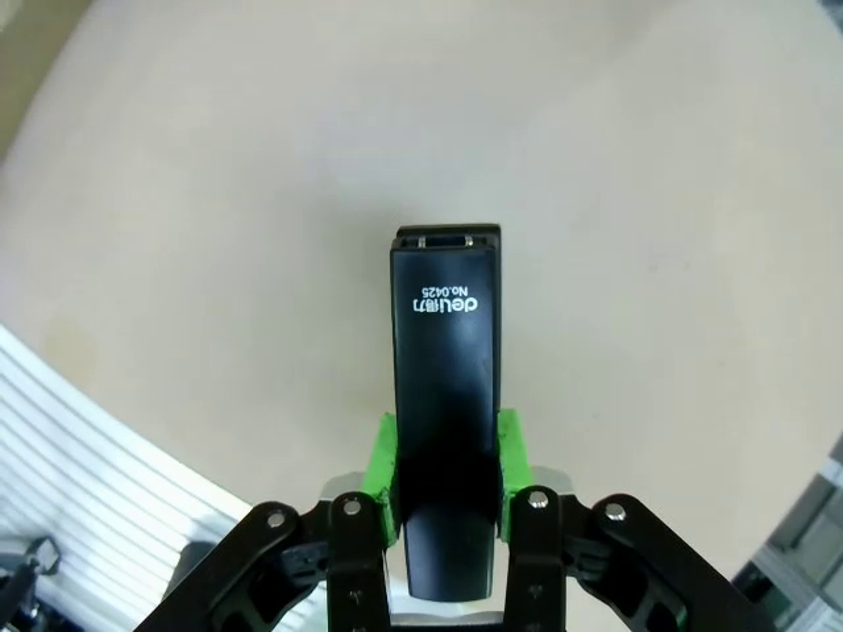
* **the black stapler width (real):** 3 centimeters.
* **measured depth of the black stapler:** 12 centimeters.
